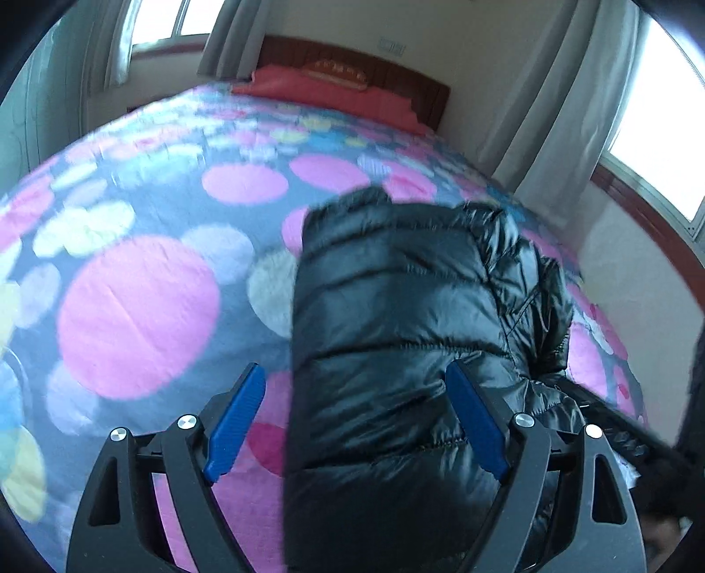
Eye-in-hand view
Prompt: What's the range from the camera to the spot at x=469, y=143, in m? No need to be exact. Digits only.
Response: 1.15

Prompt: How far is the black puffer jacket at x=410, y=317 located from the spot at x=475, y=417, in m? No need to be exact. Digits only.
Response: 0.07

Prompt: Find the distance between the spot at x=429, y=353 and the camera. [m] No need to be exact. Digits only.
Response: 0.13

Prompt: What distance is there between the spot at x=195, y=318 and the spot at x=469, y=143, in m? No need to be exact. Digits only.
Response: 1.46

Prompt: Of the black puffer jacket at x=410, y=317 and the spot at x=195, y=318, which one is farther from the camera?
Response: spot at x=195, y=318

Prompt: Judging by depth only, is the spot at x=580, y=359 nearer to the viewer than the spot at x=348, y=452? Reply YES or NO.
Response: NO.

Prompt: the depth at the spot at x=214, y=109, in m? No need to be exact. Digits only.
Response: 0.63

